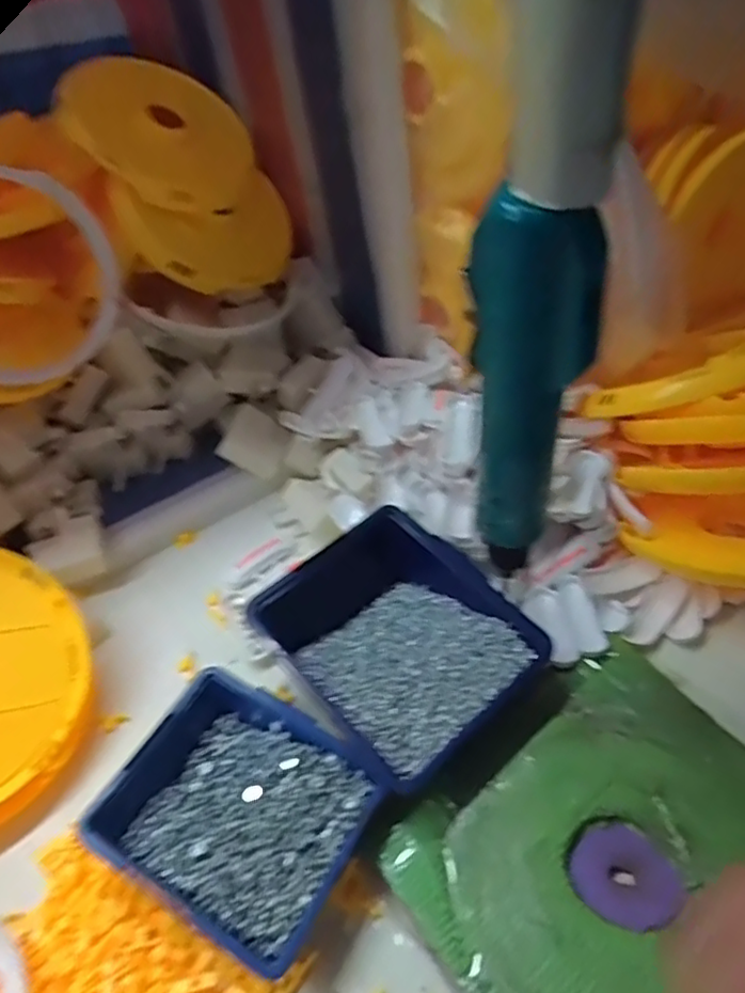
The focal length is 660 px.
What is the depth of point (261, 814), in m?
0.370
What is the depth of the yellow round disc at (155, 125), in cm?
63.5
